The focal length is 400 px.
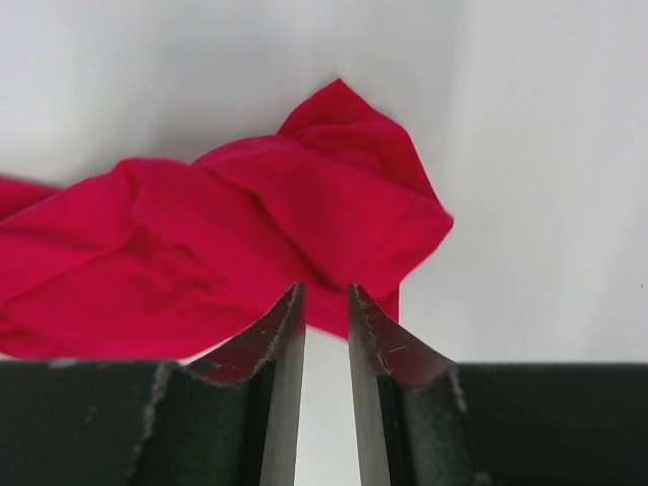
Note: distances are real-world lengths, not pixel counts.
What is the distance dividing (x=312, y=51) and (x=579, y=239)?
205 mm

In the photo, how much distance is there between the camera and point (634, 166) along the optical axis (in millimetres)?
241

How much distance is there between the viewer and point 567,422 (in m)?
0.031

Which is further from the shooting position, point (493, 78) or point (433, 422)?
point (493, 78)

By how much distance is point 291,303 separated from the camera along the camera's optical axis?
11.8 centimetres

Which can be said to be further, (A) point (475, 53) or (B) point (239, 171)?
(A) point (475, 53)

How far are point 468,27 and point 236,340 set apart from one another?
22.2 centimetres

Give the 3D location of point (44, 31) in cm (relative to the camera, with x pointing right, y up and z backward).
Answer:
(-16.5, 12.5, -23.7)

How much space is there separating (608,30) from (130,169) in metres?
0.272

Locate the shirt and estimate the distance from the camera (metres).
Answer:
(254, 233), 0.193 metres

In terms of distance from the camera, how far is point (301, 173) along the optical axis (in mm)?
192

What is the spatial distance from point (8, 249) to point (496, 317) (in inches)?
12.09

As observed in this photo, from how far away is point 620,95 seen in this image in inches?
9.05

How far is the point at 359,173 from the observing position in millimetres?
194

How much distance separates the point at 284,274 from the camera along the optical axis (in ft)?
0.645

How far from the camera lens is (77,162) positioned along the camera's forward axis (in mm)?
258

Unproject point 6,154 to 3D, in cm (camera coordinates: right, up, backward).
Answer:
(-20.5, 5.7, -25.9)

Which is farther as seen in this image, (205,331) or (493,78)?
(205,331)
